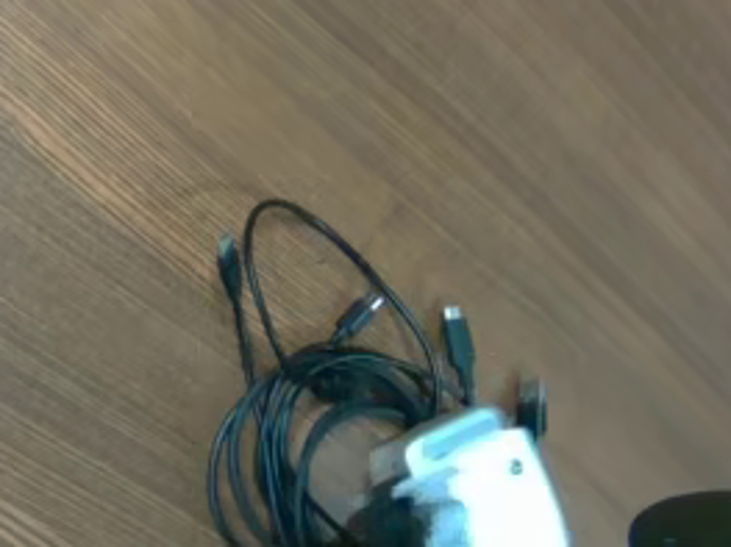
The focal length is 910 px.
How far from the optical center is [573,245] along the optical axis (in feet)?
1.71

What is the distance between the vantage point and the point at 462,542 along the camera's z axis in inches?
10.92

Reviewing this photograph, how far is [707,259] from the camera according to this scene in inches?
22.95

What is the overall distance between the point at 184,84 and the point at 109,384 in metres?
0.14

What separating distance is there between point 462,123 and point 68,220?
217 millimetres

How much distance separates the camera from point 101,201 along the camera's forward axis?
36.4cm

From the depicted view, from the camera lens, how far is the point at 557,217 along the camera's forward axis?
51.5 cm

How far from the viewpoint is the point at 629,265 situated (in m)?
0.54

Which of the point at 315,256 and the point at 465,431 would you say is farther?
the point at 315,256

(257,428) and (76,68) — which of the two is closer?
(76,68)

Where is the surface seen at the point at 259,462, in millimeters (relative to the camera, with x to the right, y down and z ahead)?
(-47, 84, 395)

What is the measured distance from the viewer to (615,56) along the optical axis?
55.2 centimetres

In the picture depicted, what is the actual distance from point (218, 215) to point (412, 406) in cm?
13.4

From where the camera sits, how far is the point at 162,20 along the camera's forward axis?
38.9cm

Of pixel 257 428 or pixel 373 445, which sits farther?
pixel 373 445

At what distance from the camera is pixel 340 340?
0.42m

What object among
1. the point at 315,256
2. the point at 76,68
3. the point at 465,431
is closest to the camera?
the point at 465,431

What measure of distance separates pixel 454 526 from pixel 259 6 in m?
0.26

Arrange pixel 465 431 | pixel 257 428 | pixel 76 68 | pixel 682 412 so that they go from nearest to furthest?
1. pixel 465 431
2. pixel 76 68
3. pixel 257 428
4. pixel 682 412

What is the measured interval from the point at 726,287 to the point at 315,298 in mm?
292

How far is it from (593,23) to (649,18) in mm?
47

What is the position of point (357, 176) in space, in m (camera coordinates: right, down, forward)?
(-0.006, -0.046, 0.441)

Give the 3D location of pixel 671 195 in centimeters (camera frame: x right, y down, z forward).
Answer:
(17.3, -4.4, 57.0)
